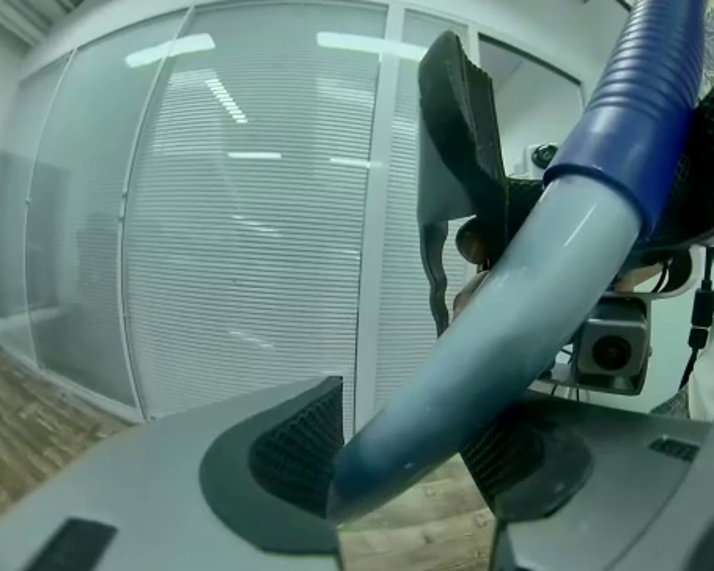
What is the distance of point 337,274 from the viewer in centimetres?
102.6

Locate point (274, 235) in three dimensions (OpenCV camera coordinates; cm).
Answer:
(-35.7, -21.0, 99.5)

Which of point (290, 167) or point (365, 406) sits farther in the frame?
point (365, 406)

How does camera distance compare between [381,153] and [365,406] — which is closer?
[381,153]

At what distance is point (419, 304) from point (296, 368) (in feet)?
2.079

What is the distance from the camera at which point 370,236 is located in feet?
3.267

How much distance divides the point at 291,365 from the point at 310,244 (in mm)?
552

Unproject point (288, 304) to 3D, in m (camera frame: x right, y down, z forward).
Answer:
(-0.297, 0.084, 1.036)

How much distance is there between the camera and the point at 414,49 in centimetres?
86.2

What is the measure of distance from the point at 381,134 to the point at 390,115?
111mm

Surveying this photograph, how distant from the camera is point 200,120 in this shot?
90.5cm

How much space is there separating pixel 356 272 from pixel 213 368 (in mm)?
825

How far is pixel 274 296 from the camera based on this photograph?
102.9 centimetres

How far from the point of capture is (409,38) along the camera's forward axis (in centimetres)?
85.0

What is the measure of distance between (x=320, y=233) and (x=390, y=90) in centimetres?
76.1

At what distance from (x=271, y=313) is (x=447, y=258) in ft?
2.709

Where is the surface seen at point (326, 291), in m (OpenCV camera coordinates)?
(-0.132, 0.028, 1.034)

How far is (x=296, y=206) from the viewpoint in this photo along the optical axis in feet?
3.224

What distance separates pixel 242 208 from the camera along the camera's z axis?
0.976 metres

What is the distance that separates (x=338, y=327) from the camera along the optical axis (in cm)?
105.9

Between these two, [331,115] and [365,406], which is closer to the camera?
[331,115]
